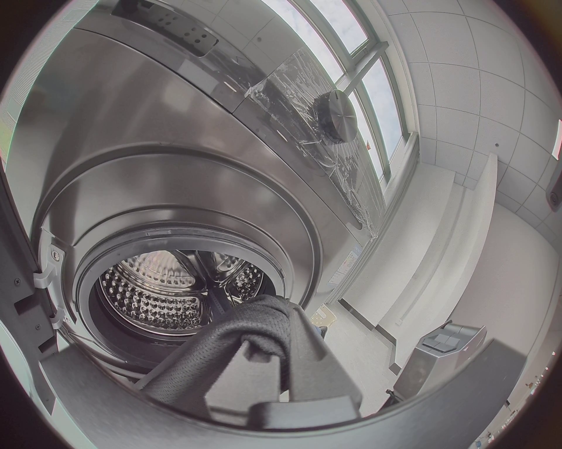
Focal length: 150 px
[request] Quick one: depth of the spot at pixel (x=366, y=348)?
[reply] Seen from the camera, the spot at pixel (x=366, y=348) lies at a depth of 1.22 metres.
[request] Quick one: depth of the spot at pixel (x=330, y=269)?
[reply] Seen from the camera, the spot at pixel (x=330, y=269) lies at a depth of 0.29 metres.
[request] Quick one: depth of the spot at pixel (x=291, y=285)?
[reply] Seen from the camera, the spot at pixel (x=291, y=285) lies at a depth of 0.26 metres.
